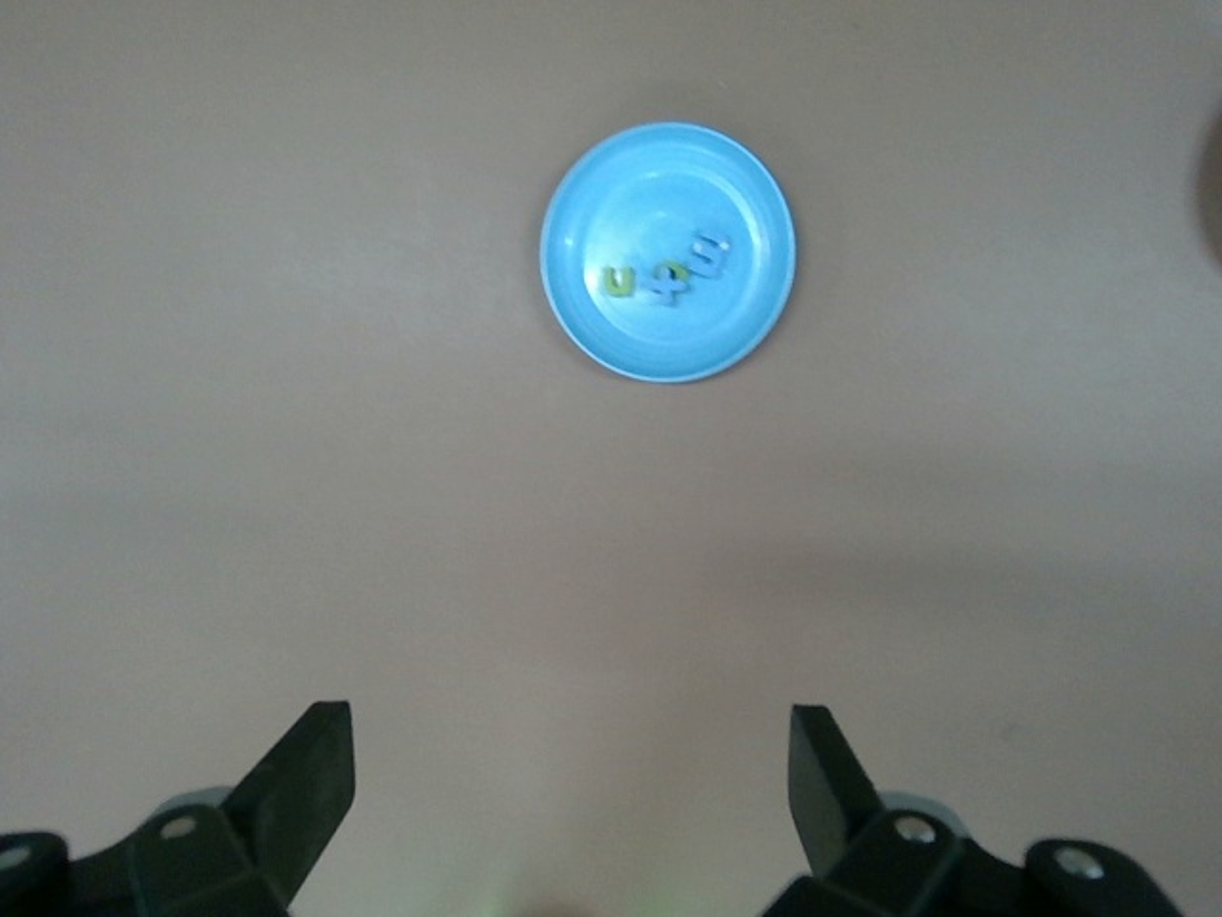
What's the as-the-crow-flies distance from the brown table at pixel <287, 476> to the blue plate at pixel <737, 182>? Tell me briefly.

Approximately 18.2in.

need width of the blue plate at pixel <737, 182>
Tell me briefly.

Probably around 7.9in.

